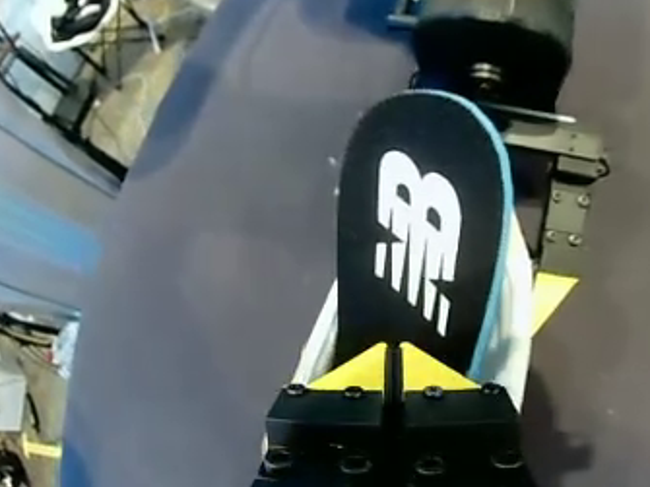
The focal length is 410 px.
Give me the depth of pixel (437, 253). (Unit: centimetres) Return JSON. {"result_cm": 11.6}
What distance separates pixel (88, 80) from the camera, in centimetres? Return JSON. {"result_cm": 206.8}
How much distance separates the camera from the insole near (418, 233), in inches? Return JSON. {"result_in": 4.7}
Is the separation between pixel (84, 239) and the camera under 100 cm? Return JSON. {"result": true}
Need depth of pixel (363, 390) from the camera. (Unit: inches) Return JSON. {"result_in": 3.6}
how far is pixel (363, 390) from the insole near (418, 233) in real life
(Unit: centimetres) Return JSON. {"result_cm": 5.0}
